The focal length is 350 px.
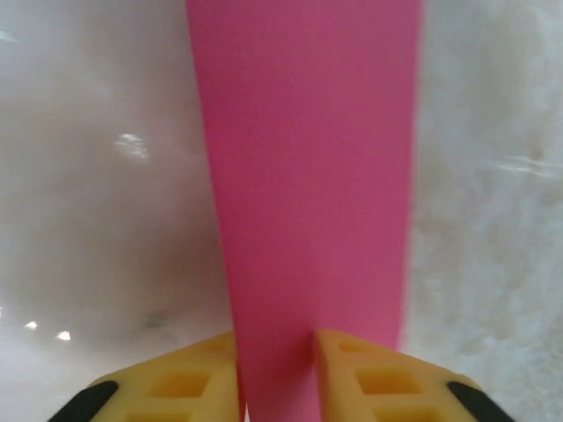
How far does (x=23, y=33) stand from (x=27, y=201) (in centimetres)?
3.4

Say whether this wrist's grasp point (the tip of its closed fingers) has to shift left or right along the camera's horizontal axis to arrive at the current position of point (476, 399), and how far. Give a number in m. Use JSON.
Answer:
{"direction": "right", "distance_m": 0.032}

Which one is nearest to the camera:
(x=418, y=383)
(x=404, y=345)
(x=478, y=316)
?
(x=418, y=383)

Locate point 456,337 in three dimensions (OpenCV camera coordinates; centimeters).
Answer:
(10.0, 7.0, 19.6)

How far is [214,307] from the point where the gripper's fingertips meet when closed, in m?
0.03

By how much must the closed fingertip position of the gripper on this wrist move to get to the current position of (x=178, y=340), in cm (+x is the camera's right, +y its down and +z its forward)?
(-3.2, 0.3, 1.1)

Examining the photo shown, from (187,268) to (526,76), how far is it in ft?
0.53

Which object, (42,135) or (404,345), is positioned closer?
(42,135)

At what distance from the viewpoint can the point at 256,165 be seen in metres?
0.08

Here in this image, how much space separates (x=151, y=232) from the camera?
9.0 cm

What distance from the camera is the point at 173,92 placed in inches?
3.23

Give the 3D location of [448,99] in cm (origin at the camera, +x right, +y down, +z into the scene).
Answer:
(6.3, -4.4, 13.0)

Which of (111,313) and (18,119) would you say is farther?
(111,313)

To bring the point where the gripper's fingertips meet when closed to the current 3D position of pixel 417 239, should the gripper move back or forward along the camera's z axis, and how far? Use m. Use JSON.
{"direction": "forward", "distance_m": 0.055}

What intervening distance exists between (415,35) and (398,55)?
0.036 ft

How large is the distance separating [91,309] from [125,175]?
3.6 cm

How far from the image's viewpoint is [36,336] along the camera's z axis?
8.5 centimetres

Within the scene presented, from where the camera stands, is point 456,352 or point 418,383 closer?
point 418,383

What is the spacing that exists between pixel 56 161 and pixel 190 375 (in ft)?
0.18

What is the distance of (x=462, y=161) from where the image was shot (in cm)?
14.6

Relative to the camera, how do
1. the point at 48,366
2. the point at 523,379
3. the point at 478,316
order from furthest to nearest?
the point at 523,379 → the point at 478,316 → the point at 48,366

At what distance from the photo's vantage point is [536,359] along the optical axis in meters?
0.28

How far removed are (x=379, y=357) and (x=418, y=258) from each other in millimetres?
90

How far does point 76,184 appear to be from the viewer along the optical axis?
0.08 metres

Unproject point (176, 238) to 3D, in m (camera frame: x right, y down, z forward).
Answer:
(-0.029, 0.006, 0.094)

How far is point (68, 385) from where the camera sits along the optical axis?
93 millimetres

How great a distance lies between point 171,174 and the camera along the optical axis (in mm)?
88
